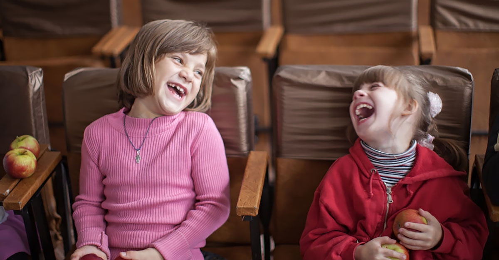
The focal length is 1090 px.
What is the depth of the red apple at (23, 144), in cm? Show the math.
Edges: (10, 143), (40, 151)
True span ≈ 7.0 cm
Span in the image = √((40 - 10)² + (151 - 143)²) = 31 px
Distance from the camera = focal length × true span / span in the image = 1090 × 7.0 / 31 = 246.1 cm
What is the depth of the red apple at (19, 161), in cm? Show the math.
Edges: (2, 163), (37, 163)
True span ≈ 7.7 cm
Span in the image = 37 - 2 = 35 px
Distance from the camera = focal length × true span / span in the image = 1090 × 7.7 / 35 = 239.8 cm
